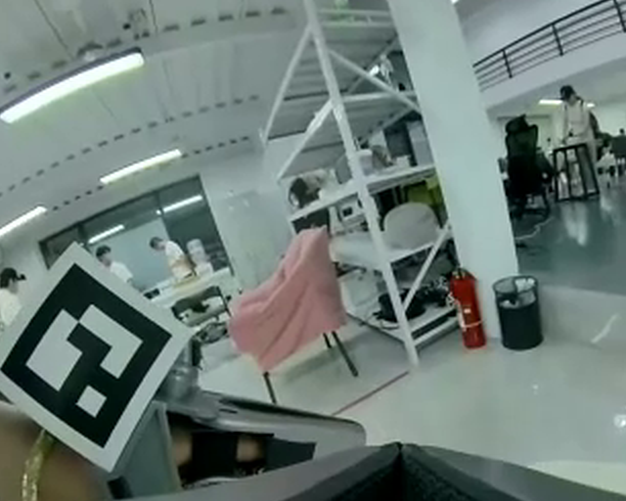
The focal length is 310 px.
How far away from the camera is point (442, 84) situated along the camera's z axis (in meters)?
1.357

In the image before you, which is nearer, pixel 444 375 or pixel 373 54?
pixel 444 375

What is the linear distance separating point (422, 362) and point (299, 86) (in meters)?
1.940

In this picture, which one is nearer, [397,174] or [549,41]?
[397,174]

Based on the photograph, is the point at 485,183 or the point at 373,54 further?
the point at 373,54

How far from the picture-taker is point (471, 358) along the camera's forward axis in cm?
135.6

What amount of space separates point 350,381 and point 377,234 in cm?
83.6

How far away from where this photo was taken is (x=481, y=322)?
1426mm

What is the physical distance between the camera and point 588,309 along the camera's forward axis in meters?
0.989

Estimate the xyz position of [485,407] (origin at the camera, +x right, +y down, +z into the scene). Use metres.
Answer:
(0.661, 0.623, 0.984)

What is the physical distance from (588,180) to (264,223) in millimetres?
5184

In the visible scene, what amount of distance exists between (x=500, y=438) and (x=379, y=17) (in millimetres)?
2084

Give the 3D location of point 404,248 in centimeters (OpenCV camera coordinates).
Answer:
(47.4, -1.8, 158.9)

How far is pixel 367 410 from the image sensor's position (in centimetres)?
131.2

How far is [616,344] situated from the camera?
861 millimetres

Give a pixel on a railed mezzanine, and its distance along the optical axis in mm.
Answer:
[569, 31], 4314 mm

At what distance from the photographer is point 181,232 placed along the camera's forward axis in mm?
5634

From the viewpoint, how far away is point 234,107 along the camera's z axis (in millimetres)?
4456
